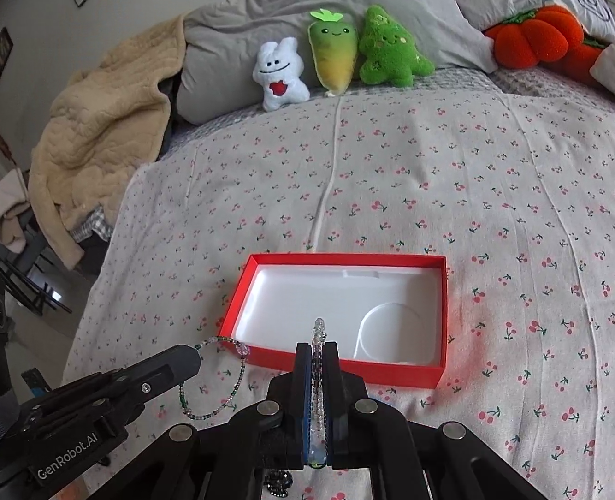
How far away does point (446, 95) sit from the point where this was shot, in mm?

Point (446, 95) sits about 394 millimetres away.

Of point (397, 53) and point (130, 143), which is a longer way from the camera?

Point (130, 143) is further.

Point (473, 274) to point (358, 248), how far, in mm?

Close to 126 millimetres.

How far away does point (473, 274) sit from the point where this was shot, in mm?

Close to 241 millimetres.

